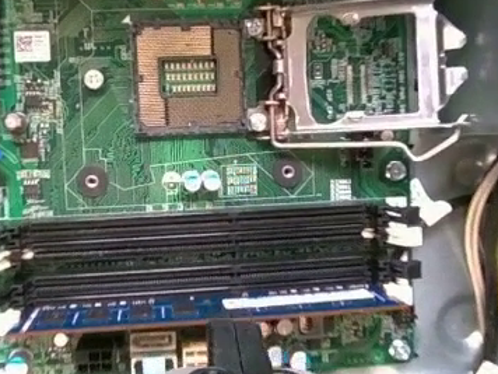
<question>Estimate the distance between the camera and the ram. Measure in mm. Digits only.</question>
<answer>195</answer>
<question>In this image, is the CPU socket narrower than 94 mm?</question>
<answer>Yes.</answer>
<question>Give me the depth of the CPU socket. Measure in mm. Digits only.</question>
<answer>208</answer>
